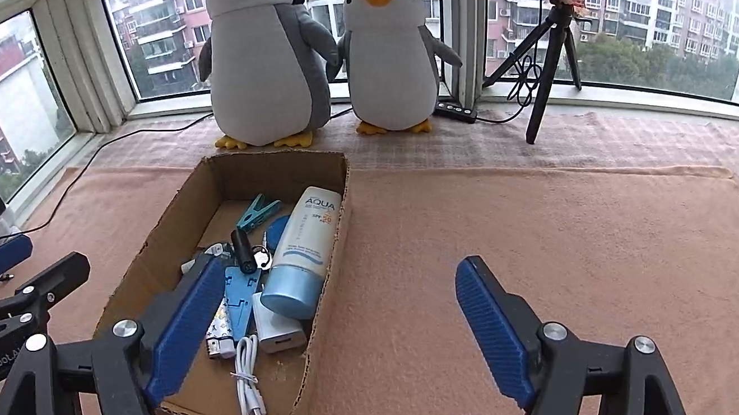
depth to the tripod at 559,18: 14.3in
depth to the white charger at 279,334: 9.0in
depth to the teal clothespin at 254,215: 13.9in
depth to the sunscreen tube at 292,291: 9.1in
depth to the shallow cardboard box at 217,192: 15.2in
the sunscreen tube at 292,291 width across: 1.7in
measured distance the white charger at 279,334 to the tripod at 559,18: 19.1in
